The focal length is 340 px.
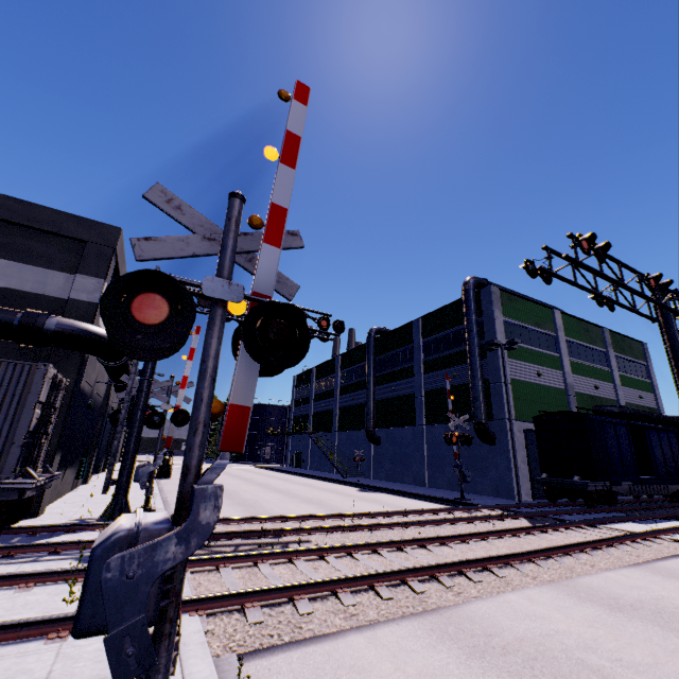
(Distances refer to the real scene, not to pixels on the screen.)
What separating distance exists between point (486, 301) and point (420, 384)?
9.24 metres

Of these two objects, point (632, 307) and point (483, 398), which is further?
point (483, 398)

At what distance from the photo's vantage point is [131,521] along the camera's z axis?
2695 mm

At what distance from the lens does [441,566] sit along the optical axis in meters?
7.38

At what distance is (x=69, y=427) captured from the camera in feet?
45.0

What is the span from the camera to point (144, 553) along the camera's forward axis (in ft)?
8.23

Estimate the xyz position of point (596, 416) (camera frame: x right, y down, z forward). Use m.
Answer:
(14.22, 4.25, 18.77)

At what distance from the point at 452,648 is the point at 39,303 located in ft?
51.8

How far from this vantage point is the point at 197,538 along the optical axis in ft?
8.83

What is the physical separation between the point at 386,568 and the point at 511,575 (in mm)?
2830

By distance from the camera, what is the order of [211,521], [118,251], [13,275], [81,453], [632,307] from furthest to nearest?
1. [81,453]
2. [118,251]
3. [632,307]
4. [13,275]
5. [211,521]

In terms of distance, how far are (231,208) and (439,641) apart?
670cm

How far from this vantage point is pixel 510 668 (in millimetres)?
4449

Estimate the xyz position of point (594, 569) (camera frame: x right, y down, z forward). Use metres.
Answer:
(6.45, 5.81, 8.59)

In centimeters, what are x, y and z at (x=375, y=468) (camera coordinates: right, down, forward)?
(361, 1310, 3450)

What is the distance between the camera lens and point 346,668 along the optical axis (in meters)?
4.31

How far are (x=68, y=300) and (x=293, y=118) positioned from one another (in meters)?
12.5

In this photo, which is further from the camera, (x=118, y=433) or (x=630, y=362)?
(x=630, y=362)

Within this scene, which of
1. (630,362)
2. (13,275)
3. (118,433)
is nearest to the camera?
(118,433)

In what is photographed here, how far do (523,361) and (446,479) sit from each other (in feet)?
35.3

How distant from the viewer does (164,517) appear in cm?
291

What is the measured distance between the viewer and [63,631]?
14.1ft

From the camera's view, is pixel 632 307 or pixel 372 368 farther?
pixel 372 368
